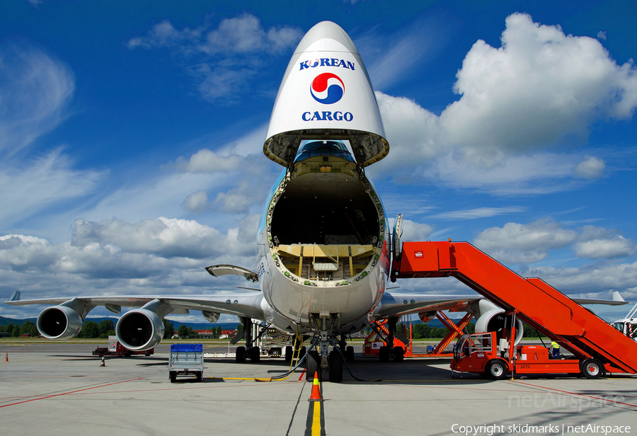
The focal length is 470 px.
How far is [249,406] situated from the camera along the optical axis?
24.8 feet

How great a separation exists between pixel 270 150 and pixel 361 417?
5.36 m

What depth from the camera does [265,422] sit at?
621 cm

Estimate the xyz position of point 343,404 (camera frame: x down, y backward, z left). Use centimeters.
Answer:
(306, -771, -41)

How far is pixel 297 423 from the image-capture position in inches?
243

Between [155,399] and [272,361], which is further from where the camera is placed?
[272,361]

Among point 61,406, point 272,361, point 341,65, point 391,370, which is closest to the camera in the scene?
point 61,406

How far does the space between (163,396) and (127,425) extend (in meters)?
2.86

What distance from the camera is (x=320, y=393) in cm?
873

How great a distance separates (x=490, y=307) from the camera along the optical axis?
16125 millimetres

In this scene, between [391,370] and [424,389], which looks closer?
[424,389]

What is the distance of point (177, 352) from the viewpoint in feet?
37.9

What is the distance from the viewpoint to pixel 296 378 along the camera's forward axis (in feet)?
41.1

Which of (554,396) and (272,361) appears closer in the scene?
(554,396)

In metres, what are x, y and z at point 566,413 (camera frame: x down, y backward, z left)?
(2.84, -6.83, -3.60)

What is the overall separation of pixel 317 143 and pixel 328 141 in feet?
0.83

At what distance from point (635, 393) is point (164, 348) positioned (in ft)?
130

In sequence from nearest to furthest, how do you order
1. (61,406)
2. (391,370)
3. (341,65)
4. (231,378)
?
(61,406), (341,65), (231,378), (391,370)

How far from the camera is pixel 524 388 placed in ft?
33.2

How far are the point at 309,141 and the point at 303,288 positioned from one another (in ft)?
10.7

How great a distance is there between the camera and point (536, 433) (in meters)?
5.51

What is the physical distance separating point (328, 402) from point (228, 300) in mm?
8976

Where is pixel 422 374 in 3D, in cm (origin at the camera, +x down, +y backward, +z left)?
(458, -1373, -303)
